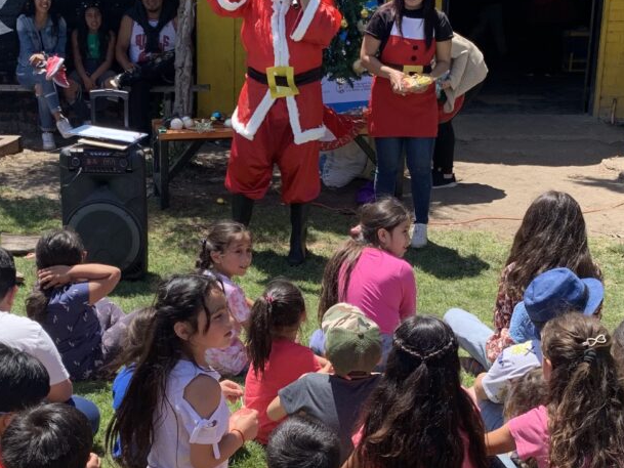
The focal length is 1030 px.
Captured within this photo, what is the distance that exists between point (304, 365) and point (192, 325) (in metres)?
0.81

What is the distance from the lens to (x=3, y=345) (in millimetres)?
2967

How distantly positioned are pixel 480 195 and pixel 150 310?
4.84 m

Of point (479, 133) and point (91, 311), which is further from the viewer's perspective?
point (479, 133)

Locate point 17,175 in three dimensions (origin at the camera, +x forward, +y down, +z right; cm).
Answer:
(838, -48, -243)

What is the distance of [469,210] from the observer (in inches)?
307

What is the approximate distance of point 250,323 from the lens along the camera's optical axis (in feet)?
13.0

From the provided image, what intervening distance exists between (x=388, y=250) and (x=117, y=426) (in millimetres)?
1872

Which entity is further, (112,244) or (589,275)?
(112,244)

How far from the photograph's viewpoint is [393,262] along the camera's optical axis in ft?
14.8

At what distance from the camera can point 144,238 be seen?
594cm

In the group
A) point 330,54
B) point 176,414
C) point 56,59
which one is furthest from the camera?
point 56,59

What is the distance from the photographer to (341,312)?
351cm

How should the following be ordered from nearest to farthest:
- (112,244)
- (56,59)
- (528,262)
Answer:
(528,262)
(112,244)
(56,59)

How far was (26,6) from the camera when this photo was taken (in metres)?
9.65

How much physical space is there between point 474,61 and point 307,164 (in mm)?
1712

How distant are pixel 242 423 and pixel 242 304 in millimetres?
1240

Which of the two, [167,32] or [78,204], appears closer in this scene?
[78,204]

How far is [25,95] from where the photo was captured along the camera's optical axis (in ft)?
33.0

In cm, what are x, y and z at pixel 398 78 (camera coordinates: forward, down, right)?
(646, -97, 54)

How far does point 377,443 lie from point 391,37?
394 centimetres

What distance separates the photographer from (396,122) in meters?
6.67

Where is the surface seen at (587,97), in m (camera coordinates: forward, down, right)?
(11.05, -1.45, 2.92)
